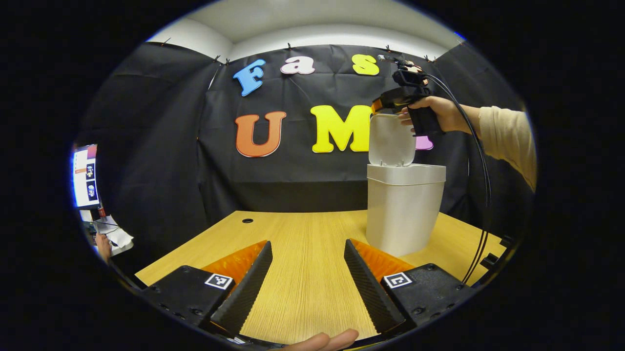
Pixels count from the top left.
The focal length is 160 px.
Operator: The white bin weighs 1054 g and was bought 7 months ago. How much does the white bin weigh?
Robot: The white bin weighs 1054 g.
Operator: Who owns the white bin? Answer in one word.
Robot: Unknown
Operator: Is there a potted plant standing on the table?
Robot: No, there is no potted plant on the table.
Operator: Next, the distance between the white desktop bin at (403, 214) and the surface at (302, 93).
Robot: About 82.7 cm
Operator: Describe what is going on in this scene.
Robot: A white bin with its lid raised stands on a light wooden table, and a person on the right is holding a black and orange device by the lid. Behind the table, colourful letters are attached to a black cloth backdrop. The two black and orange jaws of a gripper reach in from the bottom of the view.
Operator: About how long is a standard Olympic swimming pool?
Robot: 50 metres
